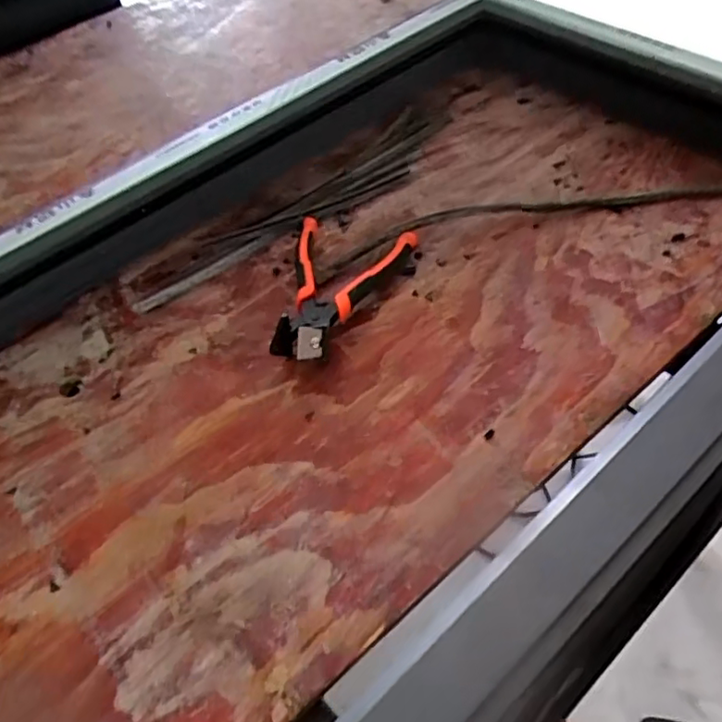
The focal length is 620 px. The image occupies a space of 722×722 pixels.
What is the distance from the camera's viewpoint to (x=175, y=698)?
35.0 centimetres

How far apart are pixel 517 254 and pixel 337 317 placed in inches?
7.03

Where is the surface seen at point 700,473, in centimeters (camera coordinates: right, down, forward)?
(18.9, 6.3, 34.3)

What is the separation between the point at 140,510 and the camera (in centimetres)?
42.4

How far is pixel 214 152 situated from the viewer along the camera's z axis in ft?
1.831

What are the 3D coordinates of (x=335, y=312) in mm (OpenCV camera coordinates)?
(-20, -38, 485)

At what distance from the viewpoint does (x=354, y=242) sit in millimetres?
572

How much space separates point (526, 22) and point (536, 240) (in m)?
0.260

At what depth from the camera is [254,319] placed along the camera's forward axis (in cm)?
52.0

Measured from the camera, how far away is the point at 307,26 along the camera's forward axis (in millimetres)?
830

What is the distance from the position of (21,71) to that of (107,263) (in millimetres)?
456

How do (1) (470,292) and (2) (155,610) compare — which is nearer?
(2) (155,610)

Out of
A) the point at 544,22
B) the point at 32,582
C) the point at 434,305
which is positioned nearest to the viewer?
the point at 32,582

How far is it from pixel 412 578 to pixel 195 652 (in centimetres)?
13.5

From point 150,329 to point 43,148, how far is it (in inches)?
13.27

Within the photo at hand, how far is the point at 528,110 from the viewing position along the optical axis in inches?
27.24

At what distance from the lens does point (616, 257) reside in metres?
0.535

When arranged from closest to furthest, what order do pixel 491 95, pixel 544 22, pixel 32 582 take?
pixel 32 582 < pixel 544 22 < pixel 491 95

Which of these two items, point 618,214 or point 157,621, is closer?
point 157,621

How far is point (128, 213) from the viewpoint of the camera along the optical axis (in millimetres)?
549

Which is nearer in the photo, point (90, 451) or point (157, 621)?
point (157, 621)

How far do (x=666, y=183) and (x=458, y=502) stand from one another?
15.15 inches

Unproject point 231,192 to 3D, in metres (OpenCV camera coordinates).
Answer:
(-0.126, -0.165, 0.605)
